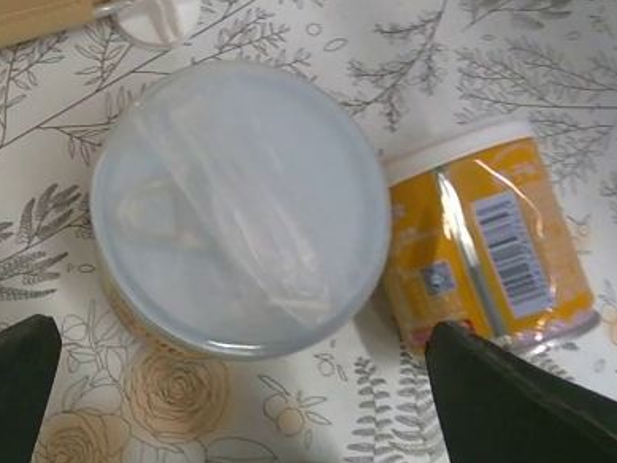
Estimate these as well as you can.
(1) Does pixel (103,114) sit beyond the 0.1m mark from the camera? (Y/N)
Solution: Y
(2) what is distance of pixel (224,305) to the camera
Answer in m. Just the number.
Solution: 0.143
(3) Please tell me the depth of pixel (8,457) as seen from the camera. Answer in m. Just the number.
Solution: 0.119
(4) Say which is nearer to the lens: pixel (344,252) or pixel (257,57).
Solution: pixel (344,252)
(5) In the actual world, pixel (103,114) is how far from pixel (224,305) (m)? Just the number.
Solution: 0.121
